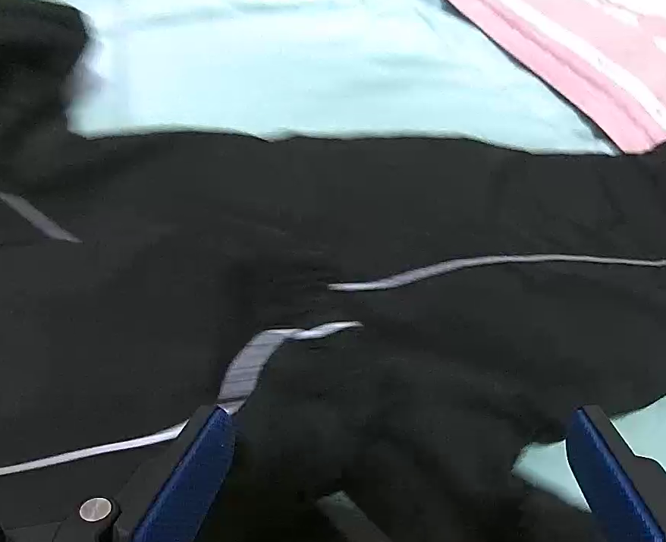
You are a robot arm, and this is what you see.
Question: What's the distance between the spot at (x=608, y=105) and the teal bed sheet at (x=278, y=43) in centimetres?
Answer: 35.2

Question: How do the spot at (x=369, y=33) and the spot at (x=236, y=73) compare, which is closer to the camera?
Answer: spot at (x=236, y=73)

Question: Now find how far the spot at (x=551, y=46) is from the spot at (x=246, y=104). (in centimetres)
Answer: 35.9

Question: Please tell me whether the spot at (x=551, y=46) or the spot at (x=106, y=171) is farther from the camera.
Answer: spot at (x=551, y=46)

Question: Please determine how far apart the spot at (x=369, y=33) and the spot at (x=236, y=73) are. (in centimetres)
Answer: 18.3

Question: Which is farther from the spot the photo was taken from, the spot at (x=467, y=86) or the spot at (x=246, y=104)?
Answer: spot at (x=467, y=86)

